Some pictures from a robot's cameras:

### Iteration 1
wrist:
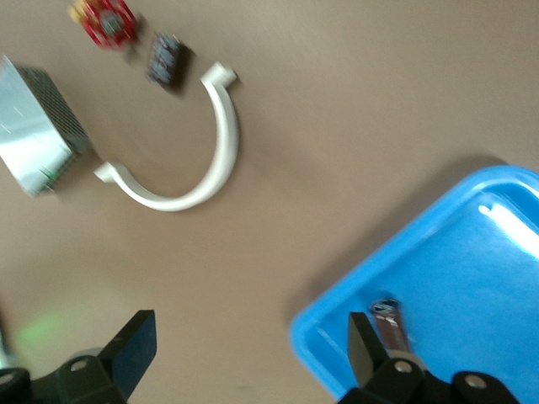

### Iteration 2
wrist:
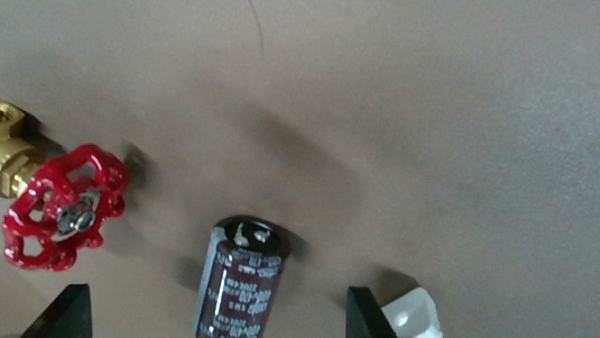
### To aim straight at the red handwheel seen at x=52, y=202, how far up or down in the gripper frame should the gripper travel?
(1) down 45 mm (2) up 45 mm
(2)

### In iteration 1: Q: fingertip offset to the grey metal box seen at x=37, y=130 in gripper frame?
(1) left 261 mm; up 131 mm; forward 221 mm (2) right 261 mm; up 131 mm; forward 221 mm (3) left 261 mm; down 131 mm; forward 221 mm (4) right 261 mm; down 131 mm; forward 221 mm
(1)

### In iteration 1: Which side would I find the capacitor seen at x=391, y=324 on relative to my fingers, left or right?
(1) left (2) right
(2)

